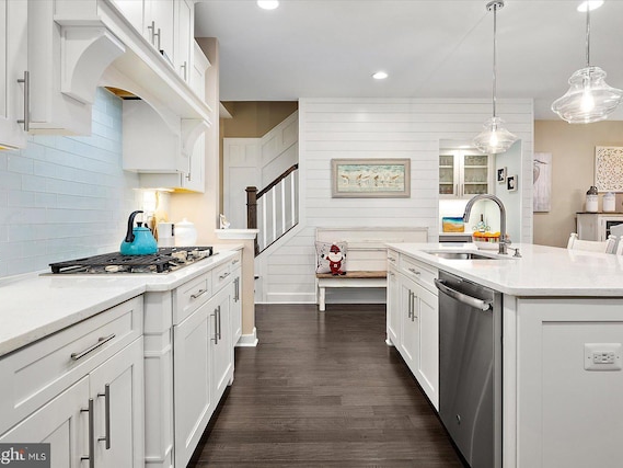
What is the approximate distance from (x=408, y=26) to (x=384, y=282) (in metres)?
3.03

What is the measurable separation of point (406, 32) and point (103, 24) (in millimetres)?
3067

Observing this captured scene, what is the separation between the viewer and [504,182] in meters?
6.21

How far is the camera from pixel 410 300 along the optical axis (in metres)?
2.79

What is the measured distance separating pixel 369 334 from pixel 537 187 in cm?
482

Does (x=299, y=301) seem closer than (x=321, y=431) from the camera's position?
No

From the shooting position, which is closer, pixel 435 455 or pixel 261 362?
pixel 435 455

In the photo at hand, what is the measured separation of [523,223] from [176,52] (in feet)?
17.1

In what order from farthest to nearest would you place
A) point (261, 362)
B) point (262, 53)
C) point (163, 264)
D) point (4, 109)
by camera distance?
point (262, 53) > point (261, 362) > point (163, 264) > point (4, 109)

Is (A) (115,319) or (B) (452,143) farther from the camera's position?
(B) (452,143)

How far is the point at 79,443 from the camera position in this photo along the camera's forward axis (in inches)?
40.7

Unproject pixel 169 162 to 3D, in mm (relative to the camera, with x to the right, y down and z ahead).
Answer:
(-952, -477, 2672)

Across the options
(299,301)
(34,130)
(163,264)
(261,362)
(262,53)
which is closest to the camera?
(34,130)

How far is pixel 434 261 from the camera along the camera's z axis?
2.15 meters

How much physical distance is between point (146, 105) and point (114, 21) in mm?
1193

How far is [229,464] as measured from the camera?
1.86 meters

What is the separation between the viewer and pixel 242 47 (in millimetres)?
4079

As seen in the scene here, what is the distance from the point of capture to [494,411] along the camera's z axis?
4.65 feet

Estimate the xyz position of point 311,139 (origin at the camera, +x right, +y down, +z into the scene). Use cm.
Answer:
(0, -137, 571)

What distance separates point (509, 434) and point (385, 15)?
332 cm

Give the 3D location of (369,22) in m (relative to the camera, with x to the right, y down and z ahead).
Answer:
(0.53, -1.91, 3.53)

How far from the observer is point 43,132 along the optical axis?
1.45 m

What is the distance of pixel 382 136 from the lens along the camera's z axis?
5.72 meters
